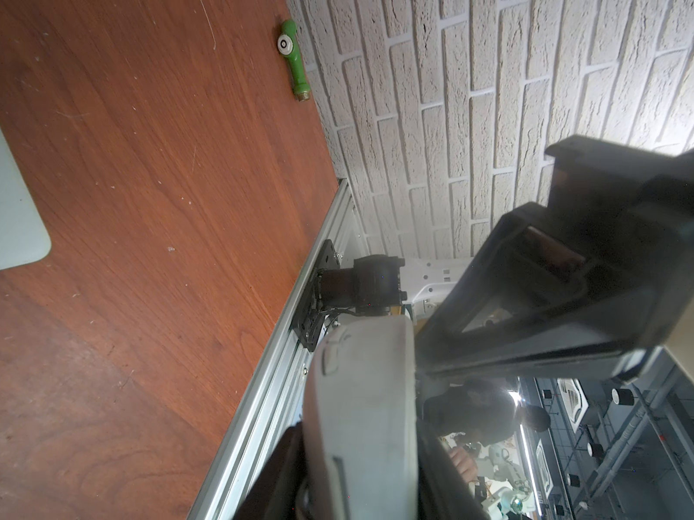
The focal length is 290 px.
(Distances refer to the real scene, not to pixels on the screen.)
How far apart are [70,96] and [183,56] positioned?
0.120 m

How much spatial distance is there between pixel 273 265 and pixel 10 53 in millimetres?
259

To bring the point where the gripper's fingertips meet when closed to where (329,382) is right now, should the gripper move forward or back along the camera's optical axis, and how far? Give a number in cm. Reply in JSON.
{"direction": "back", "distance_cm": 2.1}

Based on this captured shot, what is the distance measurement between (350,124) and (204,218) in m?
0.422

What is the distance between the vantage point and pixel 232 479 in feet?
0.925

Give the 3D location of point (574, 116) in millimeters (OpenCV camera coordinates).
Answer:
(412, -242, 517)

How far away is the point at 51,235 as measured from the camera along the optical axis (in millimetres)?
178

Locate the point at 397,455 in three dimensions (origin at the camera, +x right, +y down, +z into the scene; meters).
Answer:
(0.011, 0.040, 0.062)

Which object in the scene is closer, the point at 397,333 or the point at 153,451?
the point at 397,333

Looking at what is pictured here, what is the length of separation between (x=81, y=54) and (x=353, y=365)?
26.3 cm

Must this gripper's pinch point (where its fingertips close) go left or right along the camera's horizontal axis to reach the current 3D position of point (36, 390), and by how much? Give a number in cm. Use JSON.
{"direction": "left", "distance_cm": 17.3}

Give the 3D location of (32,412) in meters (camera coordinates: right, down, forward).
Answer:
(-0.169, 0.077, 0.162)

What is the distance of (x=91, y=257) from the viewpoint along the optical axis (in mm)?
195

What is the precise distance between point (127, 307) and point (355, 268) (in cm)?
29.8

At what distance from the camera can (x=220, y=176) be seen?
31.1 centimetres

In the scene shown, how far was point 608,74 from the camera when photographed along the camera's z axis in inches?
18.57

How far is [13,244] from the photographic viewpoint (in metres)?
0.155

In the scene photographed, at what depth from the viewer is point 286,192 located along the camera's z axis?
0.432 m

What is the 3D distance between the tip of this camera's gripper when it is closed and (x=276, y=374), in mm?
291

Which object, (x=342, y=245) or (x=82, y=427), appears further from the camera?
(x=342, y=245)

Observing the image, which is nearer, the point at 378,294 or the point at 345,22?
the point at 378,294

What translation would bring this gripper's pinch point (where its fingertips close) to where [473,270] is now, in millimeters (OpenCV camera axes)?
(54, -48, 37)

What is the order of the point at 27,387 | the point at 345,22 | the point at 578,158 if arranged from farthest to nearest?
the point at 345,22 → the point at 27,387 → the point at 578,158

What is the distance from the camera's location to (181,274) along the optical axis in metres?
0.257

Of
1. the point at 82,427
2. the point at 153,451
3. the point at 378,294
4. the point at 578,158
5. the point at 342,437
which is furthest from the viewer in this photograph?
the point at 378,294

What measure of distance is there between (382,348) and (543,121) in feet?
2.072

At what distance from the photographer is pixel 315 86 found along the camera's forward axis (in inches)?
22.99
